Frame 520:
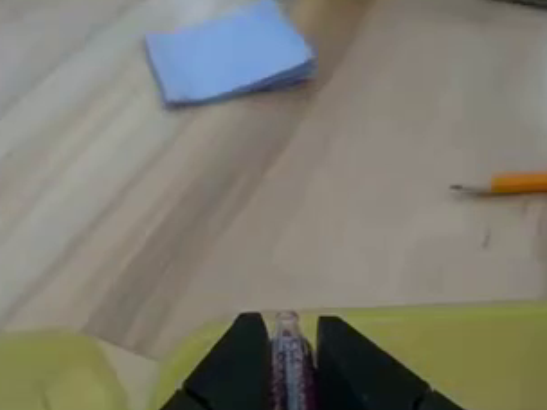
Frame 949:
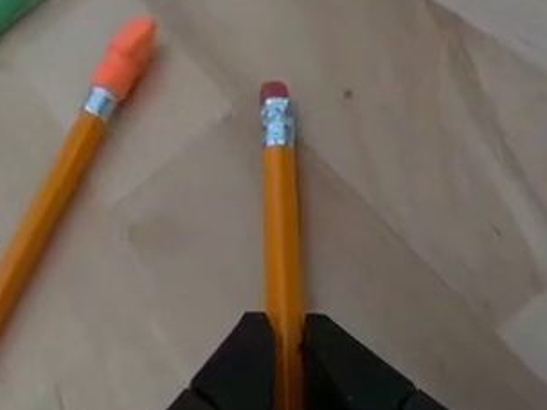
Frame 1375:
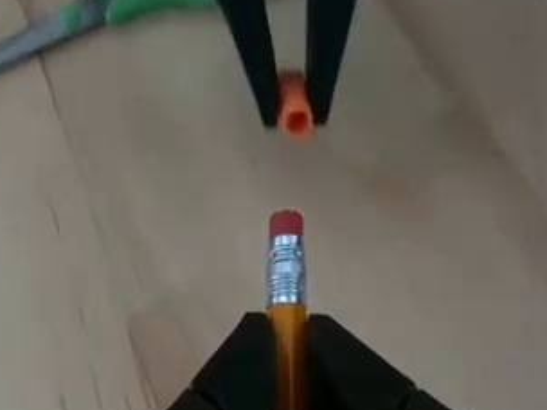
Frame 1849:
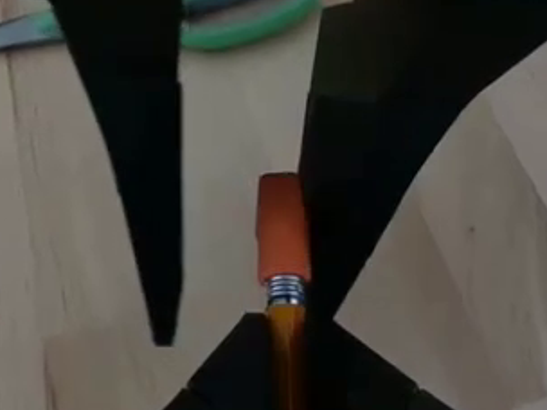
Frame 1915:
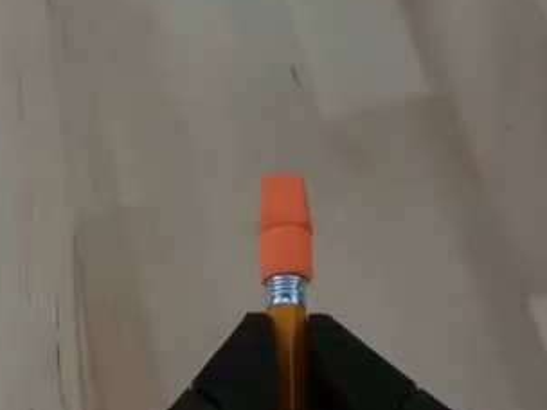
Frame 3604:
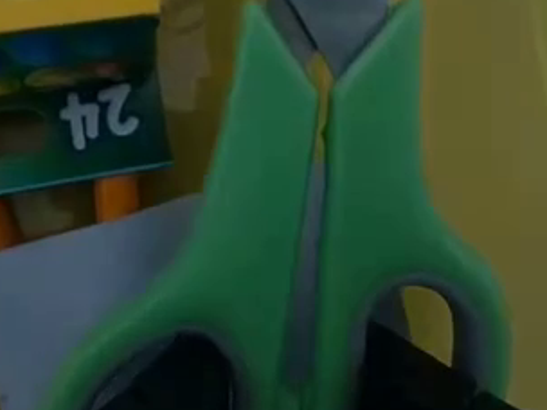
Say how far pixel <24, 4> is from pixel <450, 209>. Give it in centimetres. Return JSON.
{"estimate_cm": 8.9}
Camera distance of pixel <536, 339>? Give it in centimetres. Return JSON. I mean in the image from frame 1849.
{"estimate_cm": 19.5}
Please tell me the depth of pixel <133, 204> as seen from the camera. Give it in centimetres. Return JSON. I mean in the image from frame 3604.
{"estimate_cm": 9.9}
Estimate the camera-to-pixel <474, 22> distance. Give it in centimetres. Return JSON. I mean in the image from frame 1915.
{"estimate_cm": 22.9}
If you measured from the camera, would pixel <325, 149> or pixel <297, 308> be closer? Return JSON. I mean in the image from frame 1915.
{"estimate": "pixel <297, 308>"}
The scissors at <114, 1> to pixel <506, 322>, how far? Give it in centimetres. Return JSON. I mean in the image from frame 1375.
{"estimate_cm": 19.6}
